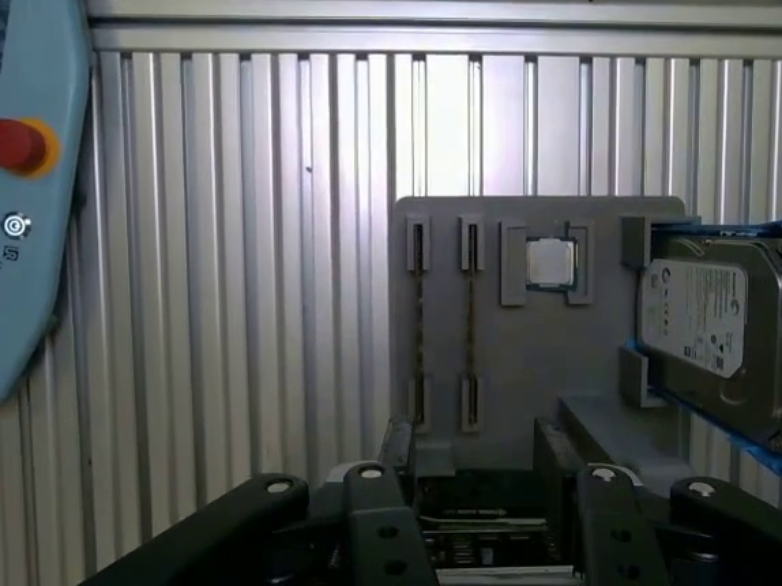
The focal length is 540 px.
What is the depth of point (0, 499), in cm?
37.8
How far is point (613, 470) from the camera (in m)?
0.112
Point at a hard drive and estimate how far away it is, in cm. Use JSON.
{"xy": [730, 348], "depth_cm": 27.4}
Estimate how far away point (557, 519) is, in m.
0.115
